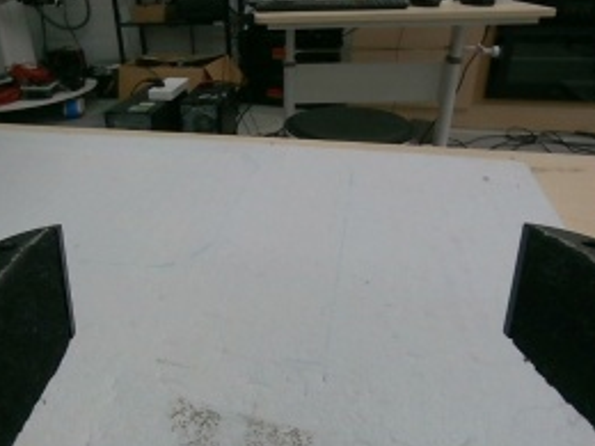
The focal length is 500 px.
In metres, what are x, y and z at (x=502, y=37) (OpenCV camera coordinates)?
(0.972, -0.891, 2.531)

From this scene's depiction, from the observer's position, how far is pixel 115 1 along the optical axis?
276.8 centimetres

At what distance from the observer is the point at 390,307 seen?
21.9cm

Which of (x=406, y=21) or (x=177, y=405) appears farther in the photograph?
(x=406, y=21)

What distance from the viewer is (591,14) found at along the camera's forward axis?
245.8 centimetres

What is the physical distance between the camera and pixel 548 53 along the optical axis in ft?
8.347

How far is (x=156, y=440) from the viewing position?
151 mm

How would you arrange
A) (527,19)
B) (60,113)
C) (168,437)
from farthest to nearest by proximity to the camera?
(60,113) > (527,19) > (168,437)

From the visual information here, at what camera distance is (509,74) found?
8.542ft

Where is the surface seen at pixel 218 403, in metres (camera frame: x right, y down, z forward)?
(-0.027, 0.061, 0.166)

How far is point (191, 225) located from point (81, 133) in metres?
0.221

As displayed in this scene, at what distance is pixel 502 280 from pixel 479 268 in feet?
0.039

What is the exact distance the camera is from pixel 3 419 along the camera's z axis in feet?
0.218

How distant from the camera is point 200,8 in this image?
9.070ft

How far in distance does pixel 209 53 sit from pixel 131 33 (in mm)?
528

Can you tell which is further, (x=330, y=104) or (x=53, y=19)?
(x=53, y=19)

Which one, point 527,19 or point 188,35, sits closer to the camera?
point 527,19

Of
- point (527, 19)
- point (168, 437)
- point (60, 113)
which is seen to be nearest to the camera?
point (168, 437)

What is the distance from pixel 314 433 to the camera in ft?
0.518

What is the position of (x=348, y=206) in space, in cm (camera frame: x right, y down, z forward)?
(3.0, -1.0, 30.6)

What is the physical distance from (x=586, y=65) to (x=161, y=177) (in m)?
2.742

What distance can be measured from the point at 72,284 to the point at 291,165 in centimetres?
18.6

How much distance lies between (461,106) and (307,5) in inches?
57.27
